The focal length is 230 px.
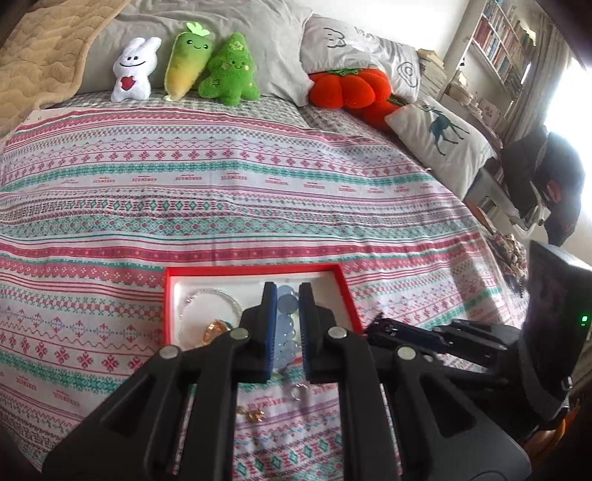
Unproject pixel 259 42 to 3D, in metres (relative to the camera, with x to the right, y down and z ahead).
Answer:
(-0.078, -0.546, 0.478)

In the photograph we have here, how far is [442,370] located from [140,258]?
269 mm

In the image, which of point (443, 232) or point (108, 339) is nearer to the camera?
point (108, 339)

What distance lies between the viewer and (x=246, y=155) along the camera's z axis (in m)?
0.363

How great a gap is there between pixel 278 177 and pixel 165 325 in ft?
0.960

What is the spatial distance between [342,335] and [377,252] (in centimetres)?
29.5

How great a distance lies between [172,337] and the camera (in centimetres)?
15.6

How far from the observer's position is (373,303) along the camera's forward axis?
28.1cm

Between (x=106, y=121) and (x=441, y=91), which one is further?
(x=441, y=91)

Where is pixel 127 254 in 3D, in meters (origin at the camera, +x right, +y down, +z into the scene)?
(-0.175, 0.022, 0.207)

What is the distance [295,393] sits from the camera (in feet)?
0.623

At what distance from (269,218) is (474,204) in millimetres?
895

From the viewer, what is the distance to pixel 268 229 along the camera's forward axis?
0.956ft

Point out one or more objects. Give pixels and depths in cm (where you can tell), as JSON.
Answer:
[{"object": "clear bead bracelet", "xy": [207, 296]}, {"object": "pale blue bead bracelet", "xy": [287, 311]}, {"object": "silver ring", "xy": [299, 391]}, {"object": "red box", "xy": [255, 271], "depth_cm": 21.5}]

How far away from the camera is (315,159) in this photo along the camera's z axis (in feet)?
1.374

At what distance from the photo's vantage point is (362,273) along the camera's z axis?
12.07 inches

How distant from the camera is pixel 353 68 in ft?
2.216
